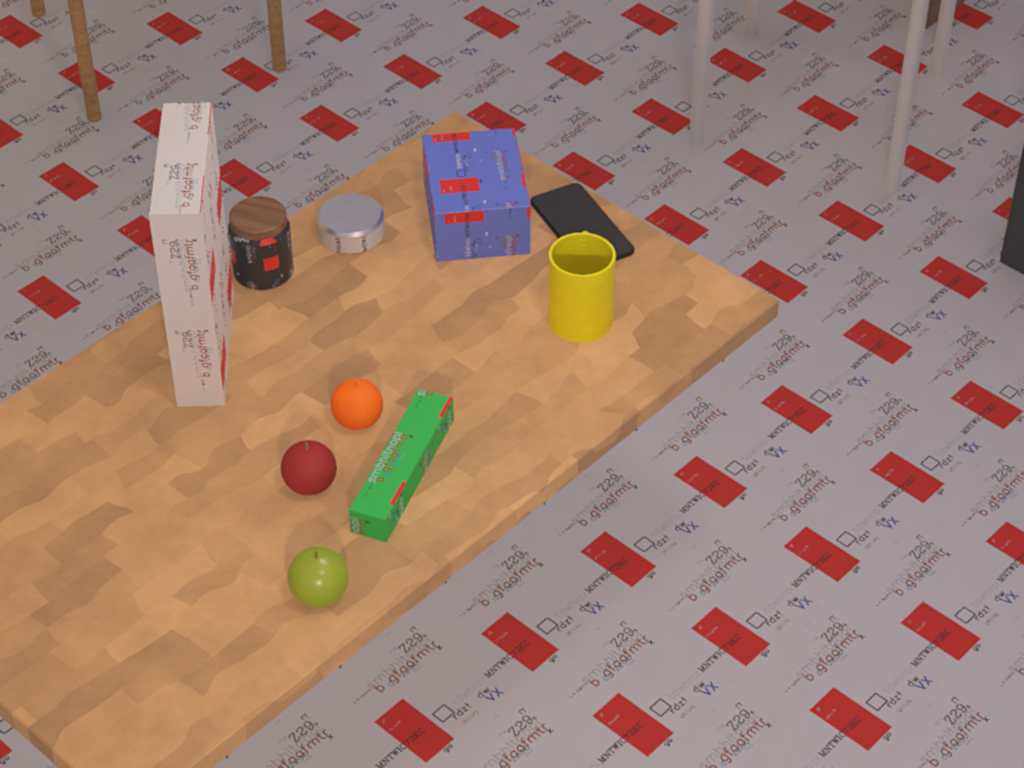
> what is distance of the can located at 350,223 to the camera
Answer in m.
2.79 metres
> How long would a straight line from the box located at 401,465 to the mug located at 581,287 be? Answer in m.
0.32 metres
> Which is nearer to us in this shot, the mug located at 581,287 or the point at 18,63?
the mug located at 581,287
